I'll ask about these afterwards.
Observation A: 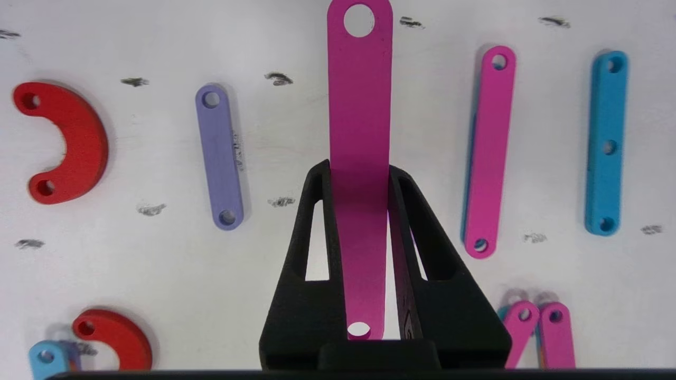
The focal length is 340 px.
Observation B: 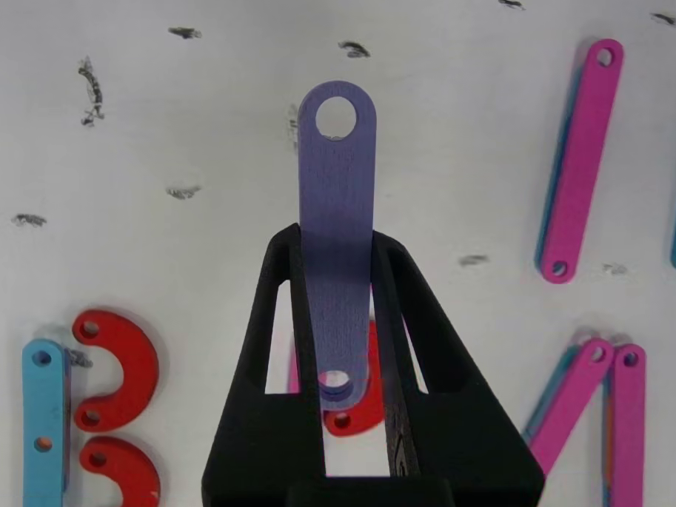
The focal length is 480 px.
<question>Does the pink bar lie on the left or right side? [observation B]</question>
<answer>Right.</answer>
